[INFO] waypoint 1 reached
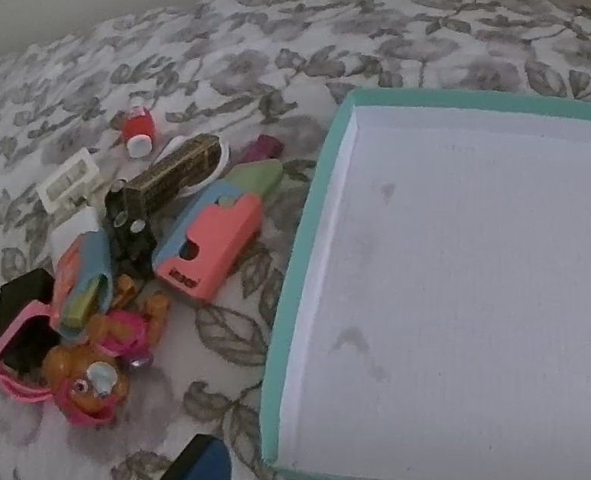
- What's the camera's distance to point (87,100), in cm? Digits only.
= 46.5
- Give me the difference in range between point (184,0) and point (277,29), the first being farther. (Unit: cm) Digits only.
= 15.8
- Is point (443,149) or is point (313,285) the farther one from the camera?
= point (443,149)
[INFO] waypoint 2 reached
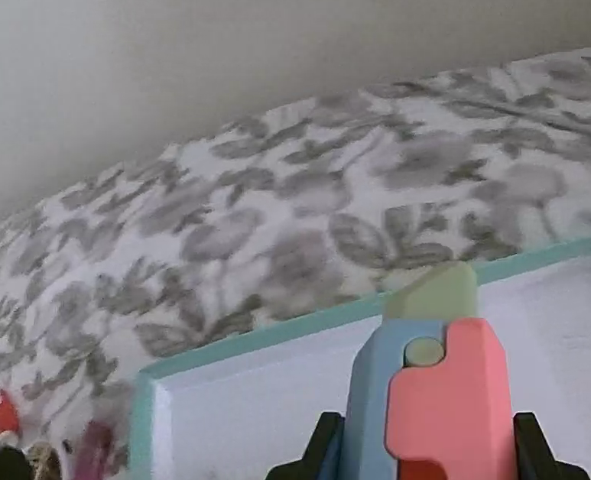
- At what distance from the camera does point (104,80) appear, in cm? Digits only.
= 47.6
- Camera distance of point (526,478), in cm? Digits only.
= 7.8
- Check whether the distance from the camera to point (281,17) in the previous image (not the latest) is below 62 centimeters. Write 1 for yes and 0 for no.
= 1
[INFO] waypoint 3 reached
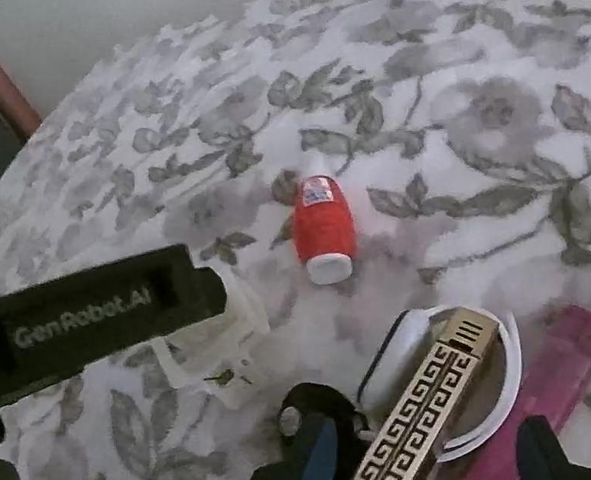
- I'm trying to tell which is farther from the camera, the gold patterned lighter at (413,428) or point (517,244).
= point (517,244)
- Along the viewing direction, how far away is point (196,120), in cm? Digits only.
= 38.2
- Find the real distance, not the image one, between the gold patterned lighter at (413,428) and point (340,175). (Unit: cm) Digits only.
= 16.0
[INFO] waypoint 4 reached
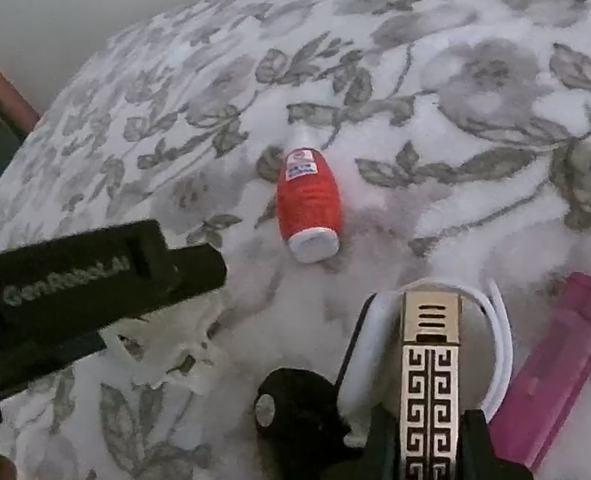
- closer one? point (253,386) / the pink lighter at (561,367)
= pink lighter at (561,367)
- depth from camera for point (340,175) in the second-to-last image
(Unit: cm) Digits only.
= 25.4
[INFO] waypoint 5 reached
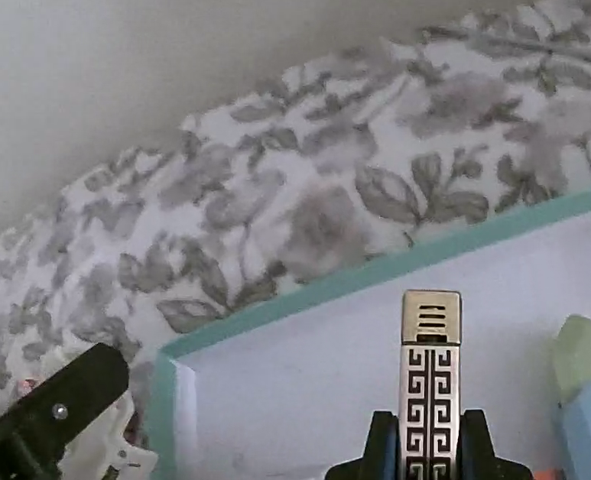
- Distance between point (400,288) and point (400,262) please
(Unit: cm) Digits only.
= 1.6
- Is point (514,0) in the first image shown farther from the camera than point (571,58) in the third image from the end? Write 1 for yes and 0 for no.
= 1
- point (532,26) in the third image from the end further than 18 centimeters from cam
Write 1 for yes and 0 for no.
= 1
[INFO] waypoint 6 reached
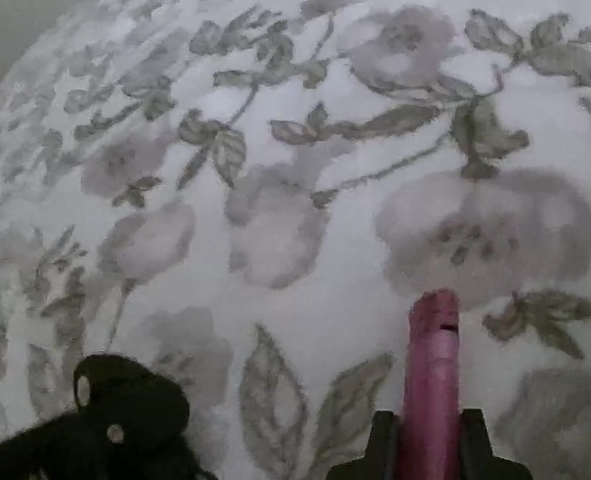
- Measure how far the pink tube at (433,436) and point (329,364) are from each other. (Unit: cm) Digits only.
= 5.2
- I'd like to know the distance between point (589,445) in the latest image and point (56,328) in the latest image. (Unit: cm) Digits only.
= 24.6
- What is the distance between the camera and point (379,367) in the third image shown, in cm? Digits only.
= 14.4
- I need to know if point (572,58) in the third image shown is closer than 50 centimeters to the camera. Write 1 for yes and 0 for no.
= 1
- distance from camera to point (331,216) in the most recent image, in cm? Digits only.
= 18.2
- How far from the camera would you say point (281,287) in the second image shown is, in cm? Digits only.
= 30.1
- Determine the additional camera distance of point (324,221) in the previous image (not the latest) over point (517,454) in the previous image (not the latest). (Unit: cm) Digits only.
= 12.5
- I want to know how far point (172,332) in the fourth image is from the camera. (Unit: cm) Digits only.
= 17.7
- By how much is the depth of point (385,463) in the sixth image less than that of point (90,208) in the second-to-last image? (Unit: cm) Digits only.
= 38.2
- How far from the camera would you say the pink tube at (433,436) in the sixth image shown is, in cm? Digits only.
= 10.5
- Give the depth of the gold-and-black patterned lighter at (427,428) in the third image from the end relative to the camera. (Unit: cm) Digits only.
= 10.1
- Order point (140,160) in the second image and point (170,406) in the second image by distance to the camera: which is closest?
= point (170,406) in the second image
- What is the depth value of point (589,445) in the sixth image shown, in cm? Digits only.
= 10.2
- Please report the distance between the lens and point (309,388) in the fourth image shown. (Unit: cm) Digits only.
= 14.2
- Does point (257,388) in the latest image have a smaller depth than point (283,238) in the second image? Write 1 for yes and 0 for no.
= 1
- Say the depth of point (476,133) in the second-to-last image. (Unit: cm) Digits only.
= 27.1
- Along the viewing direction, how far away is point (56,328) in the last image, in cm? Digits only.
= 22.8
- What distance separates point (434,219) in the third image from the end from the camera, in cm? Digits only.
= 18.1
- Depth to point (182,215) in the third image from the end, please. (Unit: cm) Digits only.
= 27.0
